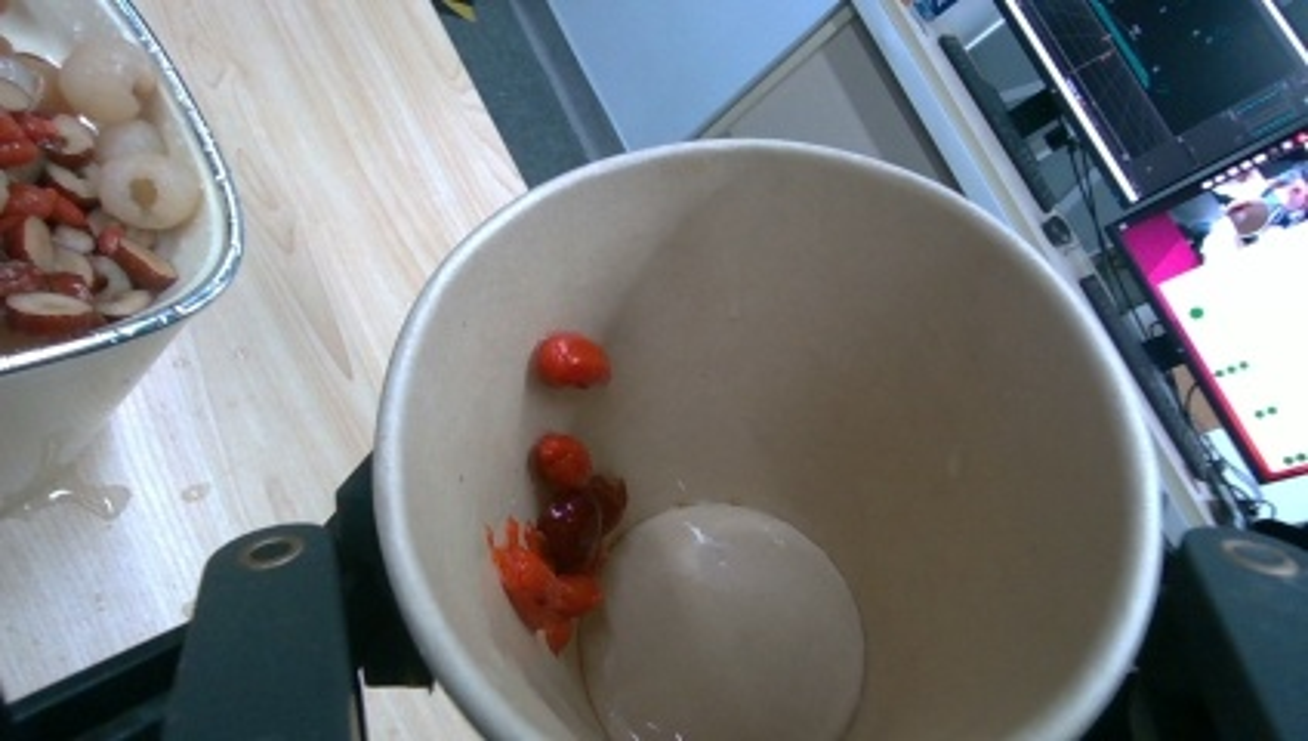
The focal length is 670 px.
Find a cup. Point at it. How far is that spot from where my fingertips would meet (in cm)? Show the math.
Where the fingertips would meet: at (705, 409), depth ≈ 11.2 cm
Cup: at (862, 356), depth ≈ 10.9 cm
Ahead = object depth - fingertip depth = 10.9 - 11.2 = -0.3 cm
Right of the fingertips ≈ 2.5 cm
Down from the fingertips ≈ -0.9 cm
Distance = √(ahead² + right² + down²) = √((-0.3)² + 2.5² + (-0.9)²) = 2.7 cm
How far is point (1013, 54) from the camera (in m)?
1.693
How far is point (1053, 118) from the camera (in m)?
1.565
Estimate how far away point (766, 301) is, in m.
0.113
